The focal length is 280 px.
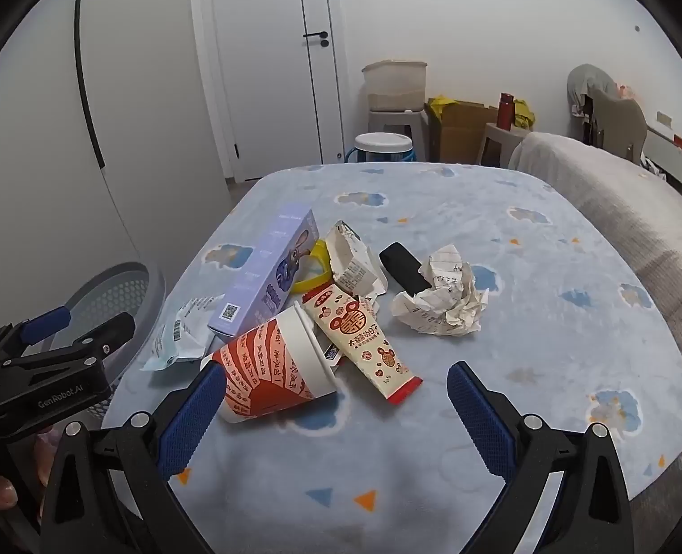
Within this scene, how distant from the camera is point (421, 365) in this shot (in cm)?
20.7

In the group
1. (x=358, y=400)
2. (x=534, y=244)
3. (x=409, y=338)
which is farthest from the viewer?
(x=534, y=244)

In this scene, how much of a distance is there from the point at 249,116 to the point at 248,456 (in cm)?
200.3

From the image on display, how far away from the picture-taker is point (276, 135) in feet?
5.600

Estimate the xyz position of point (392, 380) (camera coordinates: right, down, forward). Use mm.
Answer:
(36, 70, 176)

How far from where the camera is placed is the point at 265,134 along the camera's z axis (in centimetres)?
170.1

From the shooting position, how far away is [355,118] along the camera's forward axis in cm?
158.3

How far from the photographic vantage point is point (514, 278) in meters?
0.273

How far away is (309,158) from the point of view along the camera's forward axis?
1.815 metres

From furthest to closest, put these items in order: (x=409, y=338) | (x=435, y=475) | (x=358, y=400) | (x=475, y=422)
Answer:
(x=409, y=338) > (x=358, y=400) > (x=435, y=475) > (x=475, y=422)

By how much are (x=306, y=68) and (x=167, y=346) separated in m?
1.828

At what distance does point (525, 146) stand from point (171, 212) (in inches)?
48.52

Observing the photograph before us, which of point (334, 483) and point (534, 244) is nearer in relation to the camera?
point (334, 483)

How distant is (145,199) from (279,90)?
1.376 meters

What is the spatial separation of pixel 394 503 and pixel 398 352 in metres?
0.123

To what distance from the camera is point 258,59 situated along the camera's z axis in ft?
4.347

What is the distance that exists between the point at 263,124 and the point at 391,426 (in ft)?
6.479

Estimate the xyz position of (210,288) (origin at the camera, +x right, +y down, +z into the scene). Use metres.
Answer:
(-0.156, 0.013, 0.305)

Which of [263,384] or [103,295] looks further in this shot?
[103,295]

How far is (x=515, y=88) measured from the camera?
1.222 m

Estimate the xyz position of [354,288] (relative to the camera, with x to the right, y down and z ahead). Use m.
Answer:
(0.012, 0.011, 0.260)

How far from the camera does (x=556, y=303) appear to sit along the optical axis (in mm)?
237

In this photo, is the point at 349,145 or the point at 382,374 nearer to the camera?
the point at 382,374
